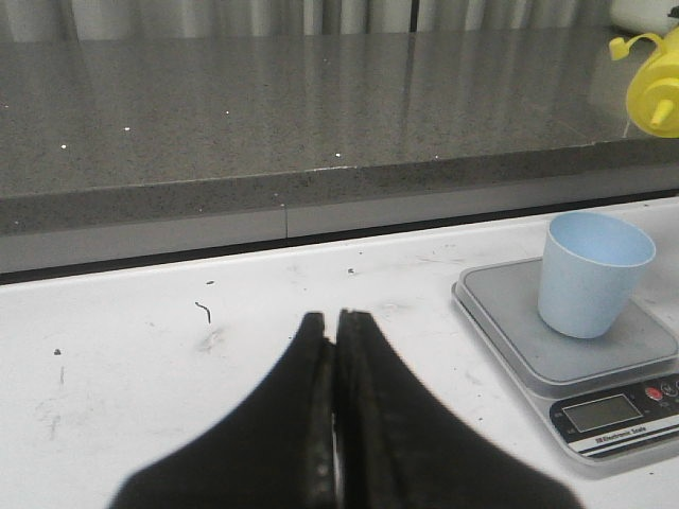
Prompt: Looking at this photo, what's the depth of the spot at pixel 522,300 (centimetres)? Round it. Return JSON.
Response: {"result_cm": 46}

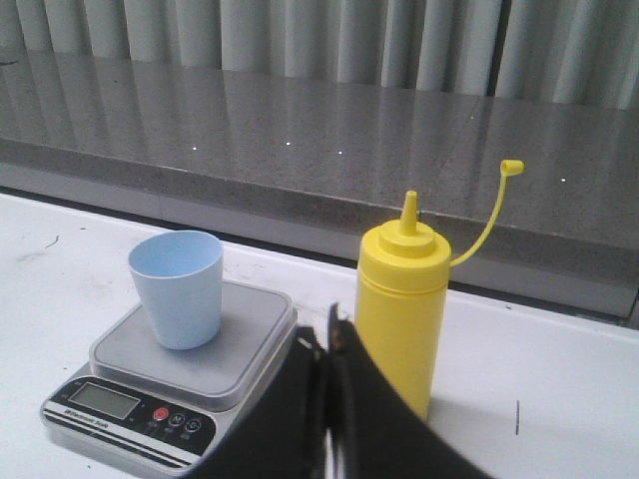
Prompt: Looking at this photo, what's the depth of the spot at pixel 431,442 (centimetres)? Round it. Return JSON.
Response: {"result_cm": 7}

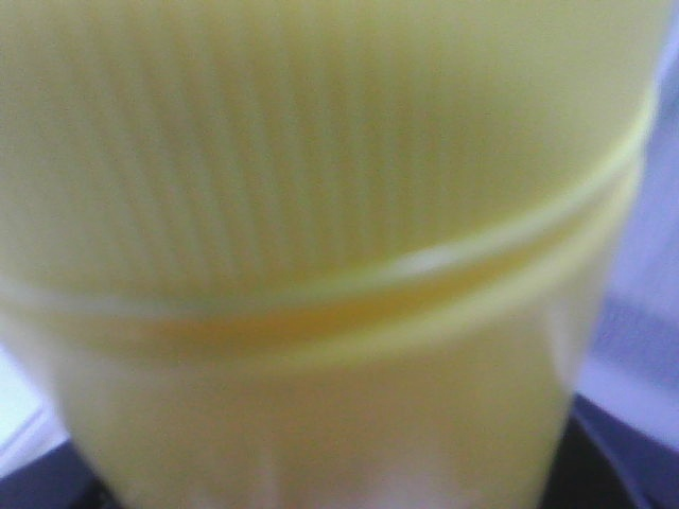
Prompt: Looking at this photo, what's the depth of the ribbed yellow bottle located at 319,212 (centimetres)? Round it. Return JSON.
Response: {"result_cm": 10}

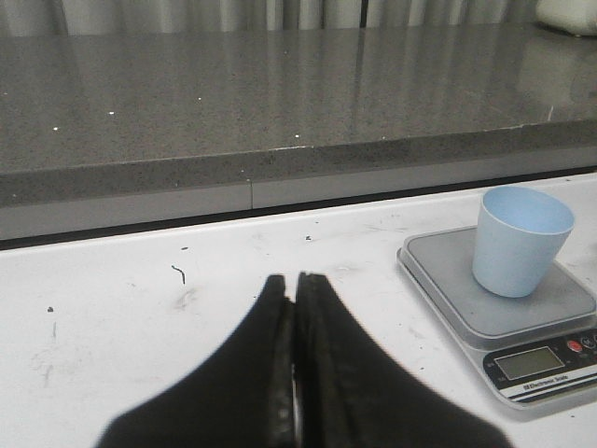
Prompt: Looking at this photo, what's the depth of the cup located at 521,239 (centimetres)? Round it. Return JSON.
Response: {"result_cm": 37}

